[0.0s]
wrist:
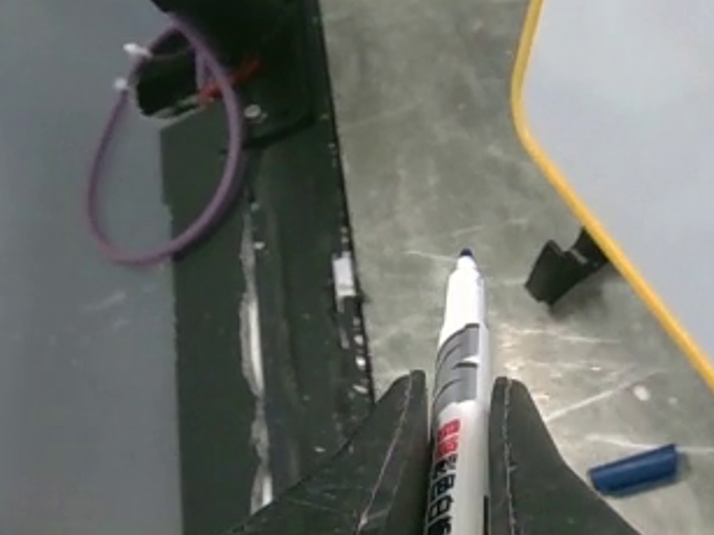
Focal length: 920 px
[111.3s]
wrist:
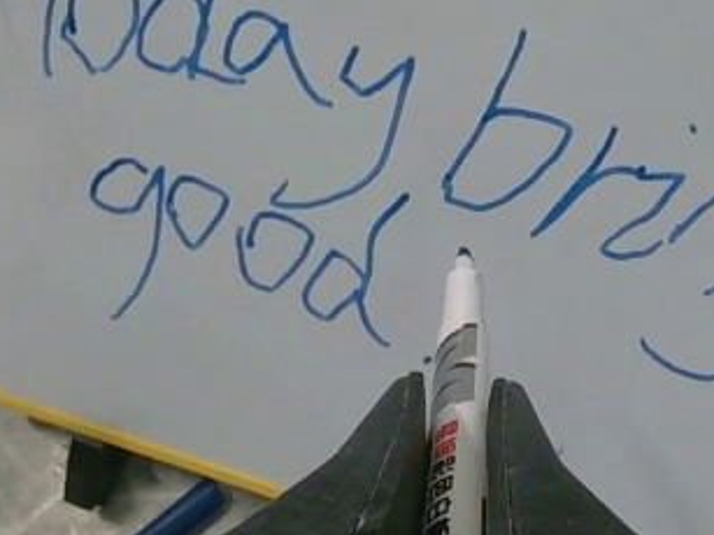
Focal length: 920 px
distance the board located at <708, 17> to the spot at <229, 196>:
16.9 cm
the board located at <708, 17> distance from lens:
25.3 cm
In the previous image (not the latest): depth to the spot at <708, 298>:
29.8 cm
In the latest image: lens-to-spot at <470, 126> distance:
28.9 cm
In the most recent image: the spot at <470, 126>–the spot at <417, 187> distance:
2.8 cm
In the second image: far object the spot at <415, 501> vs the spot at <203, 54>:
the spot at <203, 54>
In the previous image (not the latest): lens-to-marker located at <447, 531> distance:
11.5 cm
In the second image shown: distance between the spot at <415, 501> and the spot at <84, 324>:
27.7 cm
